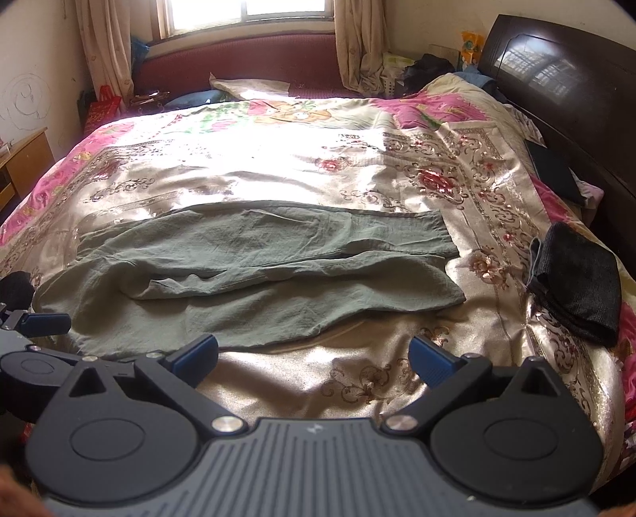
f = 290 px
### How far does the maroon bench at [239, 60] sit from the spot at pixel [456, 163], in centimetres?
roughly 188.1 cm

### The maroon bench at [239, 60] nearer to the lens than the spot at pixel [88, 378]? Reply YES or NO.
NO

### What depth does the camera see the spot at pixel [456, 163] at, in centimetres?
roughly 71.8 cm

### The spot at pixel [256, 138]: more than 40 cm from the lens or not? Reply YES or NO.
YES

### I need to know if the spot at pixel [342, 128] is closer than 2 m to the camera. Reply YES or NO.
YES

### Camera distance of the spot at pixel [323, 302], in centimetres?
roughly 42.5 cm

